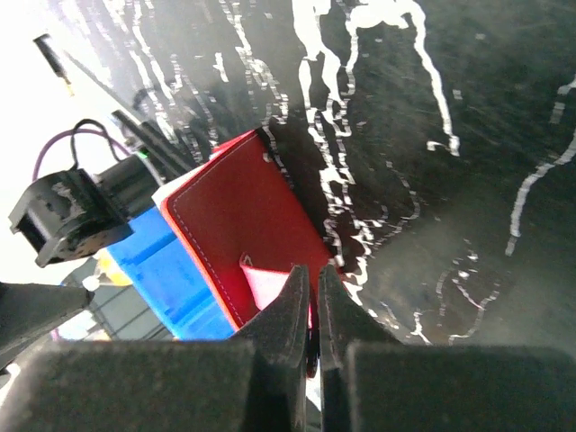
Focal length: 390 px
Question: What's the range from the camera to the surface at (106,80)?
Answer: 0.428 m

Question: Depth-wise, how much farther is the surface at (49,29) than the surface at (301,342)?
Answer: 0.426 m

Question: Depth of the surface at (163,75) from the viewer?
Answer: 0.280 m

